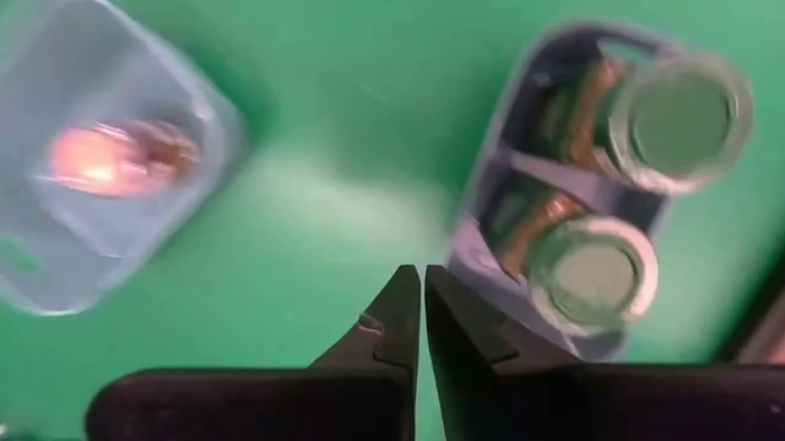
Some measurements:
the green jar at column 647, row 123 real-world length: 74 mm
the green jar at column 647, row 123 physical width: 40 mm
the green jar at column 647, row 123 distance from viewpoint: 130 mm
